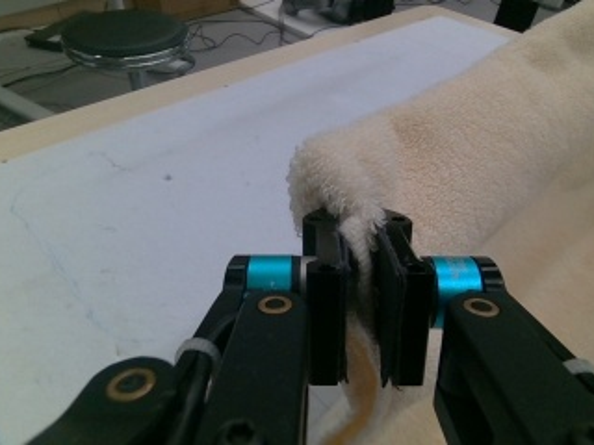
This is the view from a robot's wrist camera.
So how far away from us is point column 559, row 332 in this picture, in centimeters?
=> Maybe 21.8 centimeters.
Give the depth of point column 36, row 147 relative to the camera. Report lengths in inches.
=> Looks like 12.9 inches.
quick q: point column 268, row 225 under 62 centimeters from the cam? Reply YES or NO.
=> YES
